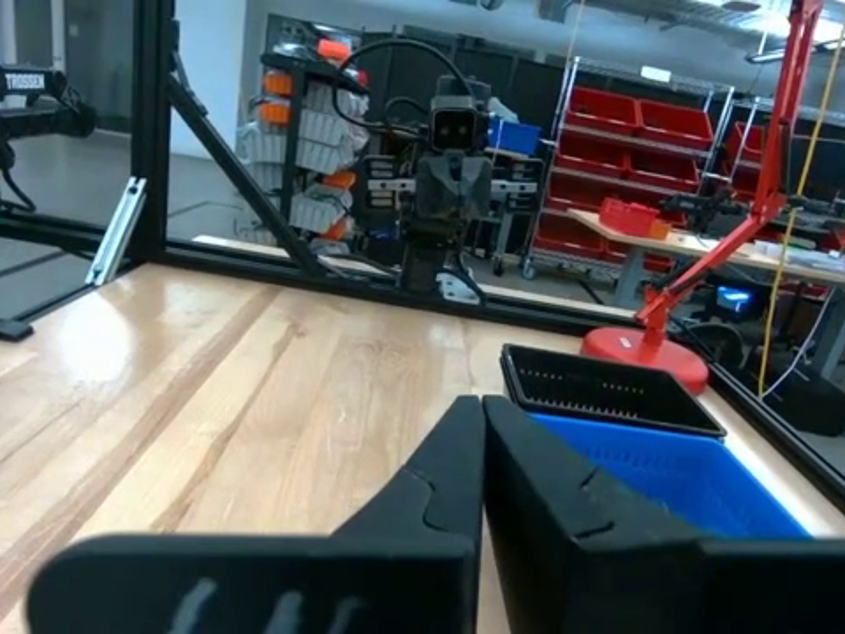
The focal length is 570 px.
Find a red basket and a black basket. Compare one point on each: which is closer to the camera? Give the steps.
Red basket: pixel (673, 124), depth ~ 355.4 cm
Black basket: pixel (571, 386), depth ~ 50.1 cm
Comparison: 50.1 < 355.4
Closer to the camera: black basket
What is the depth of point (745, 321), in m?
3.507
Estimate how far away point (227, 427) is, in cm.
41.9
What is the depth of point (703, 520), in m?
0.368
